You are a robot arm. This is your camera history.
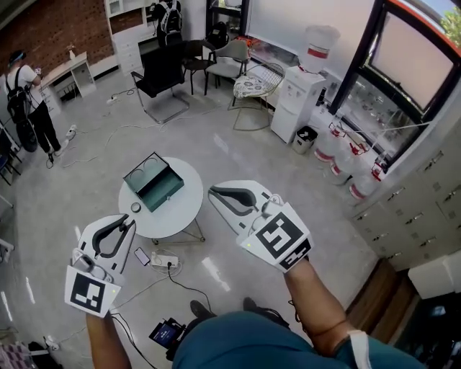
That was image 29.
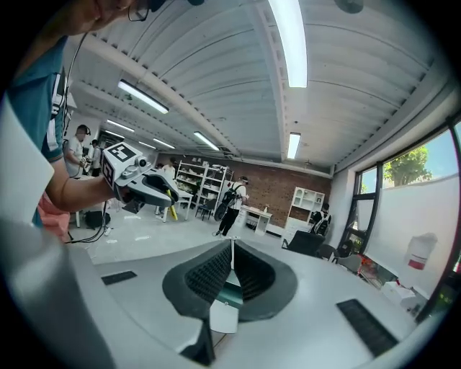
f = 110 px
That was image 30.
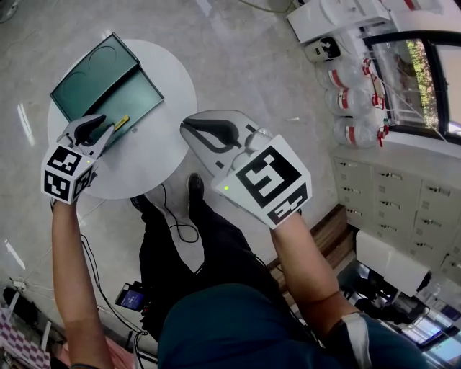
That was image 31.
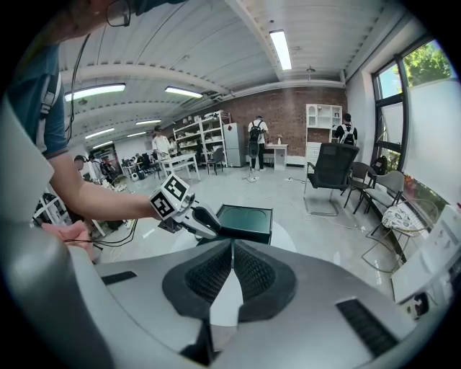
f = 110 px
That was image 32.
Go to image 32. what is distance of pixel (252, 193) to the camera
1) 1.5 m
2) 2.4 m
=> 2) 2.4 m
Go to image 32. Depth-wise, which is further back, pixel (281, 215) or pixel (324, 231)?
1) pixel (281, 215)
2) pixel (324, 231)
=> 1) pixel (281, 215)
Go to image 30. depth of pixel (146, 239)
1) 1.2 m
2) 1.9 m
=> 2) 1.9 m
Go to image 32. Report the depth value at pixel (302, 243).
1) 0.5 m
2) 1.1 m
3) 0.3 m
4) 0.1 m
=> 2) 1.1 m
